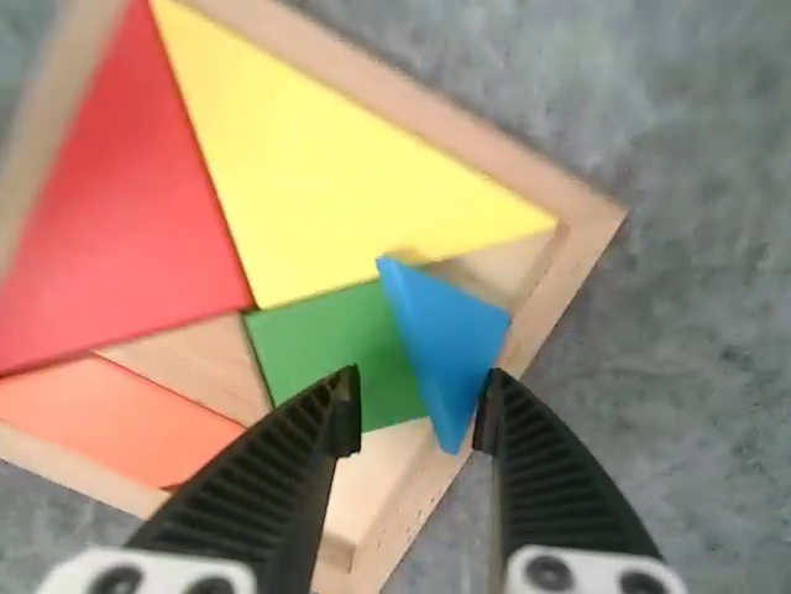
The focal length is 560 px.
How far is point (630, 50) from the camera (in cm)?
12.3
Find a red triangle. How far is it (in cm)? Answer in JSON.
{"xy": [113, 236], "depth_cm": 12.4}
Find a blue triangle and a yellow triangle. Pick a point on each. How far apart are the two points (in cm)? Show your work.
Blue triangle: pixel (448, 335), depth ≈ 12.5 cm
Yellow triangle: pixel (323, 210), depth ≈ 12.4 cm
Gap in the image plane ≈ 3.9 cm
Depth gap = 12.5 − 12.4 = 0.1 cm
Straight-line distance = √(gap in the image plane² + depth gap²) = √(3.9² + 0.1²) = 3.9 cm
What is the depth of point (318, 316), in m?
0.127
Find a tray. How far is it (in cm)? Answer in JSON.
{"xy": [581, 248], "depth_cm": 12.7}
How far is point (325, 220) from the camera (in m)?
0.124
